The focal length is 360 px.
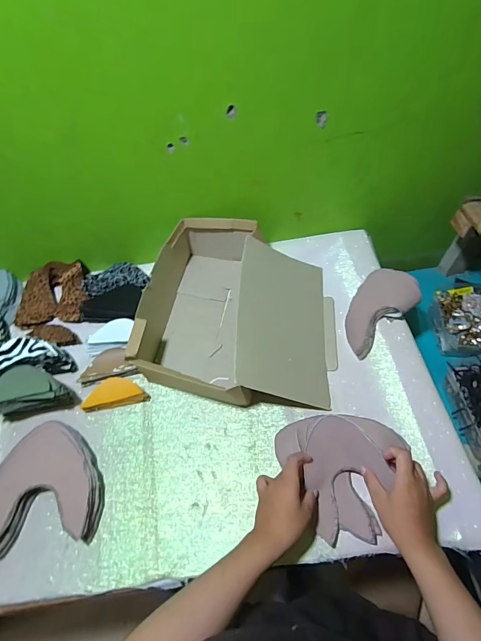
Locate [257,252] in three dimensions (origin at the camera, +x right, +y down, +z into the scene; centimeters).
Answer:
(3.3, -13.5, 70.2)

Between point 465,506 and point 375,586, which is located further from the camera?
point 375,586

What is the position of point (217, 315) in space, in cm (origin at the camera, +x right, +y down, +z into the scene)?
(-4.7, -1.0, 73.1)

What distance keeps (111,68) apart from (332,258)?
20.33 inches

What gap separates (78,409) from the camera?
644mm

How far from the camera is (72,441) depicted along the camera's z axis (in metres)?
0.58

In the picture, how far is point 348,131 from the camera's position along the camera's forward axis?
0.60 meters

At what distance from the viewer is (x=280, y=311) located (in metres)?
0.68

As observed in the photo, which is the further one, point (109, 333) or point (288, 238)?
point (288, 238)

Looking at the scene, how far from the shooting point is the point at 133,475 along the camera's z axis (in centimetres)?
58.1

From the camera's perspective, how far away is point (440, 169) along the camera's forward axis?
76.6 cm

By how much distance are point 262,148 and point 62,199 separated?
39.1cm

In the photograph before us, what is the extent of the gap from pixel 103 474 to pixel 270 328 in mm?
373

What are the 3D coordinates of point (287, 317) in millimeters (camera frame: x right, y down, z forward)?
(90, -6, 683)

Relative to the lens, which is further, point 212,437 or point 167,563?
point 212,437

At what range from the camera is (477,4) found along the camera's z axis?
1.588 feet

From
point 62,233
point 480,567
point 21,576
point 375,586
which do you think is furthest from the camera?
point 375,586

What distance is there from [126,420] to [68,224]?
0.41 meters

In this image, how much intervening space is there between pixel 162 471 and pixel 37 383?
249mm

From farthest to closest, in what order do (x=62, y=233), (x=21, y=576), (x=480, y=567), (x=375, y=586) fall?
(x=375, y=586)
(x=62, y=233)
(x=480, y=567)
(x=21, y=576)

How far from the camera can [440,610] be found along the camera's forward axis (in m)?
0.38

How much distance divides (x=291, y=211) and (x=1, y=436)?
2.236 feet

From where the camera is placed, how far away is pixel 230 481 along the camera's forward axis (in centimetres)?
56.6
